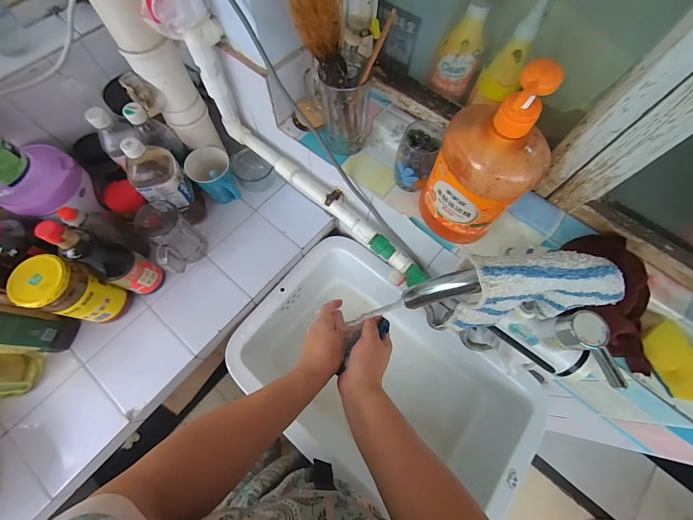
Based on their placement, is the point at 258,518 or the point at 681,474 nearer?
the point at 258,518

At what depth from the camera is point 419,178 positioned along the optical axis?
18.82 inches

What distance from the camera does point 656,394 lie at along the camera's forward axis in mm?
420

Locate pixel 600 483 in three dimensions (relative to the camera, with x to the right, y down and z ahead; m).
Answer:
(1.052, 0.925, 1.246)

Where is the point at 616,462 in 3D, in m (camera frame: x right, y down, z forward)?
(1.103, 0.826, 1.230)

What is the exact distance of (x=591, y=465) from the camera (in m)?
1.256

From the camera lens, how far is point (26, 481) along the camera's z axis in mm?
522

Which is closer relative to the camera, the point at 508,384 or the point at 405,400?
the point at 508,384

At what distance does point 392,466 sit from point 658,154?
0.463 metres

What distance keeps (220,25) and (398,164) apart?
0.351 metres

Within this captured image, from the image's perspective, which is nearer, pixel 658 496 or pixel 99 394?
pixel 99 394

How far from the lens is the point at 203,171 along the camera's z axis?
64.2cm

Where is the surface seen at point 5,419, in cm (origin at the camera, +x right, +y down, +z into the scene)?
(-61.8, 28.8, 54.6)

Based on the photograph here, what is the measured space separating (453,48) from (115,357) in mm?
823

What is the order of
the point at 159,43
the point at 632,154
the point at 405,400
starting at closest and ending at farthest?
the point at 632,154, the point at 159,43, the point at 405,400

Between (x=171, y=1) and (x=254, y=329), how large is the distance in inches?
21.89

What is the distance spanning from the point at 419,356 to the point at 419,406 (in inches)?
5.37

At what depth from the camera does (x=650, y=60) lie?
0.302 metres

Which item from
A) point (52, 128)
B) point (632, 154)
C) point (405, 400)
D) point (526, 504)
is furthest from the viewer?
point (526, 504)

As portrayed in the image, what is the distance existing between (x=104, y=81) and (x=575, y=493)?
6.200 feet

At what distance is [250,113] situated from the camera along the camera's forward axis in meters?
0.610

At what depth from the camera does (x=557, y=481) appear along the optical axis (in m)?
1.163

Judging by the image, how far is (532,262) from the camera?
9.00 inches
